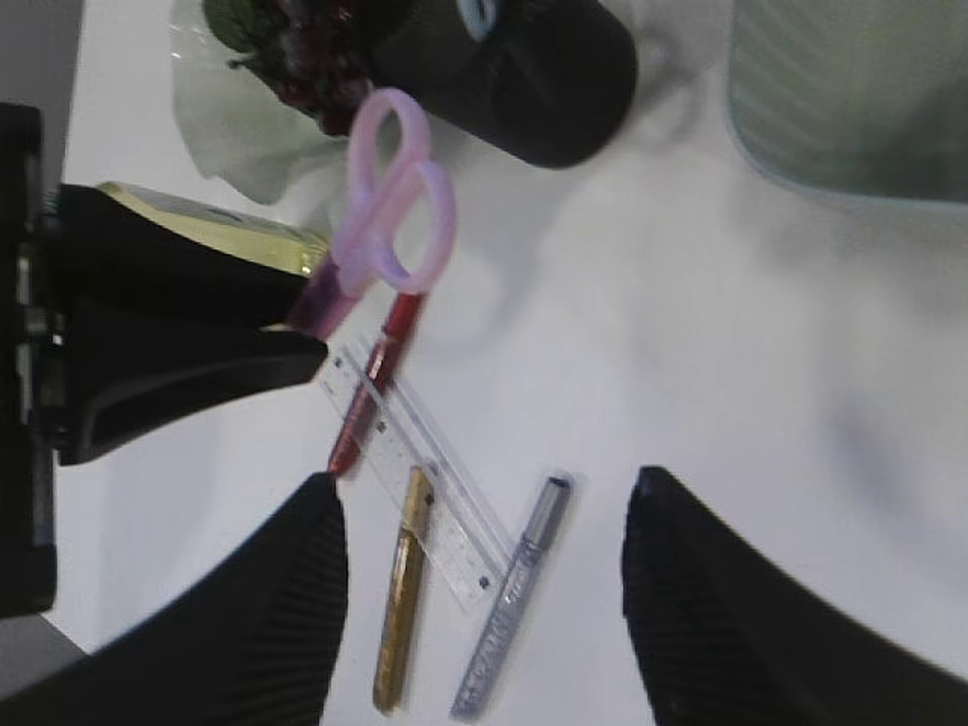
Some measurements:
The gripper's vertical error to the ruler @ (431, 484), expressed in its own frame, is 0.167 metres down.
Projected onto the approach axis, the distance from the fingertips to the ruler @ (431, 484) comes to 0.233 metres.
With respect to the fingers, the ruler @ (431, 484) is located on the left.
